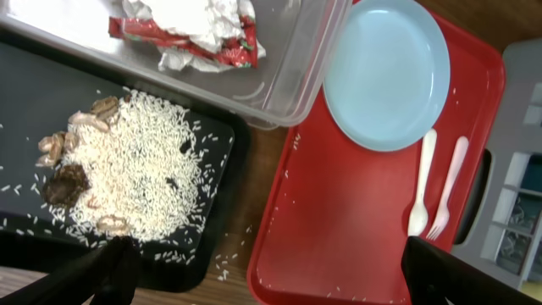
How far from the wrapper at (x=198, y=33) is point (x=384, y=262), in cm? 37.3
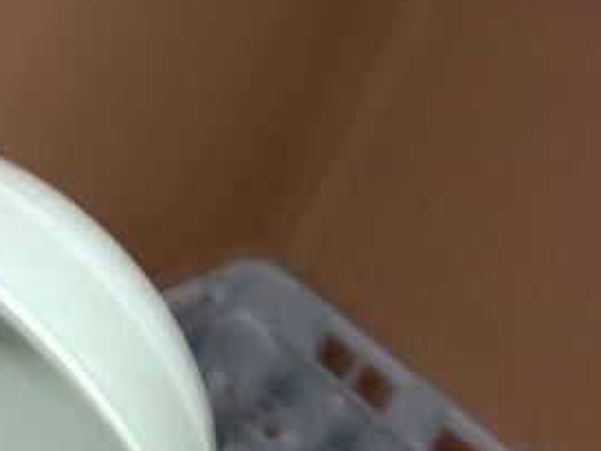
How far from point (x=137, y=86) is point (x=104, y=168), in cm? 5.4
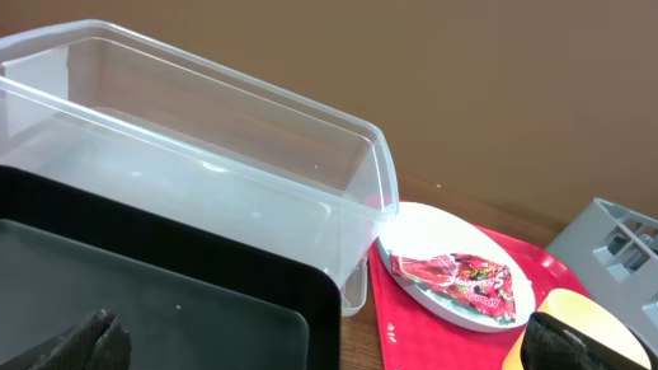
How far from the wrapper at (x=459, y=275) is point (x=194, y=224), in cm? 24.4
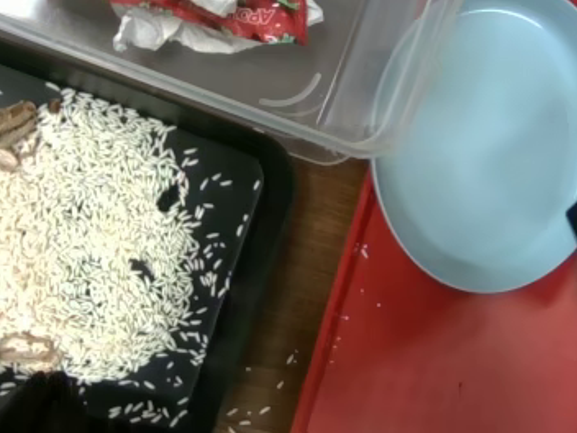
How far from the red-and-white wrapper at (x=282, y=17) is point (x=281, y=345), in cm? 18.7
